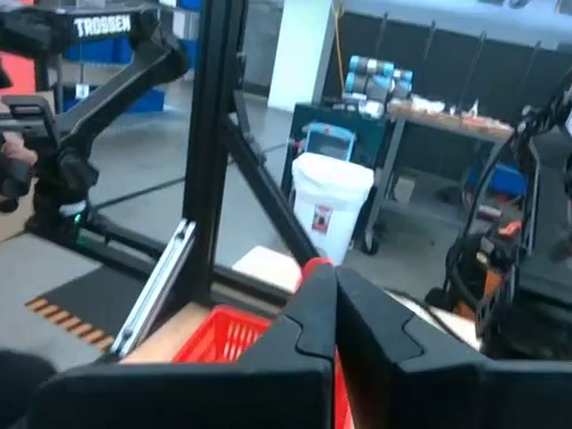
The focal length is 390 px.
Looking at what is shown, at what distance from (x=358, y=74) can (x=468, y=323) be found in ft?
6.882

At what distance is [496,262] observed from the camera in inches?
70.56

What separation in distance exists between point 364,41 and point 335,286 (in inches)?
179.92

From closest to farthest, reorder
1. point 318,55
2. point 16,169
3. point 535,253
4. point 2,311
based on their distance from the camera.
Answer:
point 535,253 < point 16,169 < point 2,311 < point 318,55

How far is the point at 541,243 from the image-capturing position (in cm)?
37.3

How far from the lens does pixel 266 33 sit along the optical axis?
4989 millimetres

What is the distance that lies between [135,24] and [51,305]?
140.7 centimetres

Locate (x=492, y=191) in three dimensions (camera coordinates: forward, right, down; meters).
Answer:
(3.632, 1.978, -0.222)

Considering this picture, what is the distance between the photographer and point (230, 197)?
284.2 centimetres

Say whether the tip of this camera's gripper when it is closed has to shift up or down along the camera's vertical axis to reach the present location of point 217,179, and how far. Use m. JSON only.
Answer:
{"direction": "up", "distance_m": 0.057}

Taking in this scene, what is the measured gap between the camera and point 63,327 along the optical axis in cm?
147.8

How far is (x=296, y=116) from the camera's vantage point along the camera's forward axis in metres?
2.490

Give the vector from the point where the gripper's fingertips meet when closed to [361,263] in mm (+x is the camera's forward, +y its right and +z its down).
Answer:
(2322, 464, 292)

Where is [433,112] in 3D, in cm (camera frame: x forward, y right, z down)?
(231.8, 89.2, -61.7)

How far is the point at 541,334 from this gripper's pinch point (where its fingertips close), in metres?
0.314

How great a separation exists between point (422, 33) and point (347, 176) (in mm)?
2665

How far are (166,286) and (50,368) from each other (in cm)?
32.7

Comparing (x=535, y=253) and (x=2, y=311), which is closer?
(x=535, y=253)

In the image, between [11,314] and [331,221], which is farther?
[331,221]

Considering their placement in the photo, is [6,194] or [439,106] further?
[439,106]

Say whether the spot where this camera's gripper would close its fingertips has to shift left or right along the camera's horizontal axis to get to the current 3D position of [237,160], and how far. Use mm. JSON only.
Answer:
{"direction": "left", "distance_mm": 63}

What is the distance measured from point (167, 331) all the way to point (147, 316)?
3.5 cm

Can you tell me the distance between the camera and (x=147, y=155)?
338.5 centimetres

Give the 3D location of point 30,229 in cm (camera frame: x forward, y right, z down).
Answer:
(55.3, -36.0, 2.1)

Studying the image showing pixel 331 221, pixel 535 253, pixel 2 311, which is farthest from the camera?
pixel 331 221

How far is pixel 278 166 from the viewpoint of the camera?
139.26 inches

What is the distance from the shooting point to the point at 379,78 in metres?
2.320
